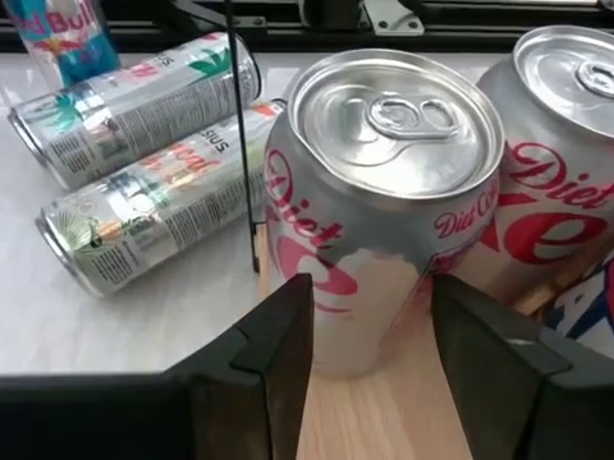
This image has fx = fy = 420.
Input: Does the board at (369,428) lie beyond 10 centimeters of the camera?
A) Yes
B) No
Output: A)
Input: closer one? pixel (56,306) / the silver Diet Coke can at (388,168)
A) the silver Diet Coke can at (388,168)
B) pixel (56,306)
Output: A)
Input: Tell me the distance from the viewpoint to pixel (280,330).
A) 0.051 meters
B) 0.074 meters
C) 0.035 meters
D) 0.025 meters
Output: B)
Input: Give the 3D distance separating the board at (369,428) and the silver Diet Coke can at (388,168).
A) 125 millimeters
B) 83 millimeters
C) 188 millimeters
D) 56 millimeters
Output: A)
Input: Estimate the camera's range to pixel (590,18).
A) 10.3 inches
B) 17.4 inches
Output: B)
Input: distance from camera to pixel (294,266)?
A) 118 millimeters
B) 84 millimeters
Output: A)
